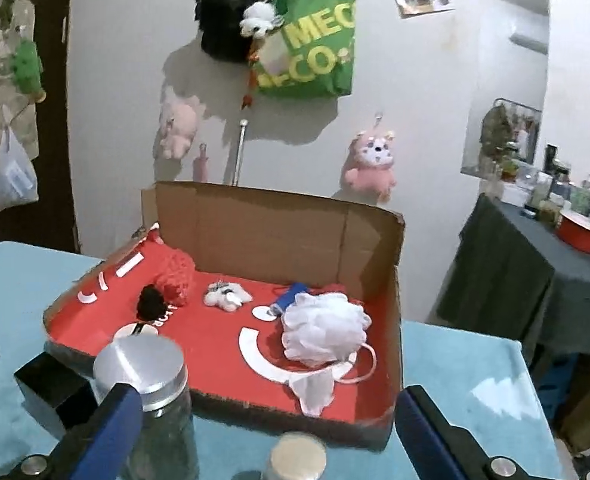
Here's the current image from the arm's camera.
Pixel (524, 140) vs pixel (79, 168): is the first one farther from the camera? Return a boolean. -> False
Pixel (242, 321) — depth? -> About 44.4 centimetres.
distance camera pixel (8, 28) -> About 95.4 centimetres.
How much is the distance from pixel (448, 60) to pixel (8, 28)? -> About 168.1 centimetres.
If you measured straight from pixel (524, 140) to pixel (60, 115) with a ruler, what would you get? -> About 199.5 centimetres.
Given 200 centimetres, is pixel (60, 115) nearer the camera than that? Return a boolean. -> True
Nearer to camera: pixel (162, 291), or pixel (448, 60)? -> Pixel (162, 291).
